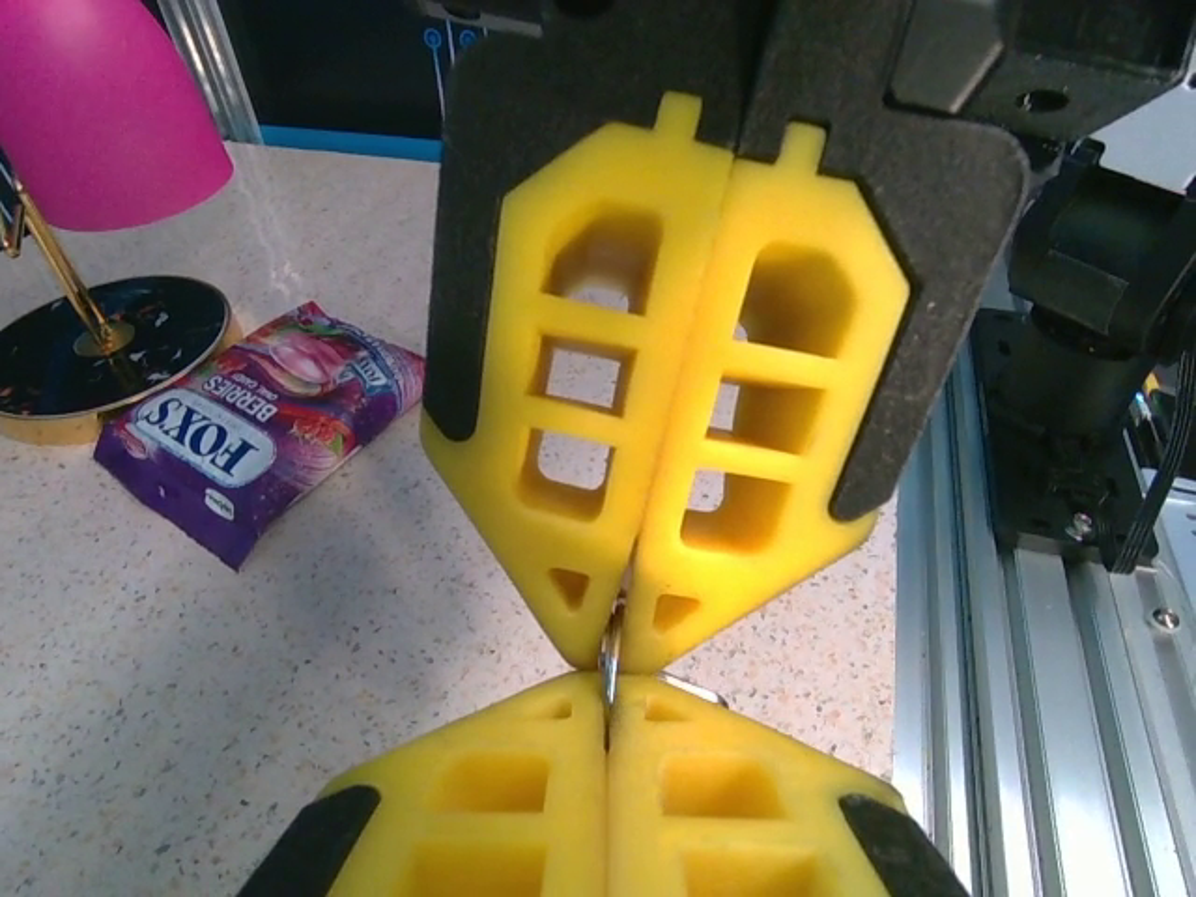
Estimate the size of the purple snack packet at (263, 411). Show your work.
Physical span ≈ 15.2 cm
Edges: (157, 511), (354, 327)
Apparent span = √((354 - 157)² + (511 - 327)²) = 270 px
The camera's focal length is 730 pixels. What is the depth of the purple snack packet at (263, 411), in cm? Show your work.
Depth = focal length · physical span / apparent span = 730 · 15.2 / 270 = 41.1 cm
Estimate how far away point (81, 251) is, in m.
0.586
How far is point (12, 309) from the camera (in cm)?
52.7
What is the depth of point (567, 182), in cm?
6.5
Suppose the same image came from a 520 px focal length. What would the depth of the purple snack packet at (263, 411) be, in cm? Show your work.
Depth = focal length · physical span / apparent span = 520 · 15.2 / 270 = 29.3 cm
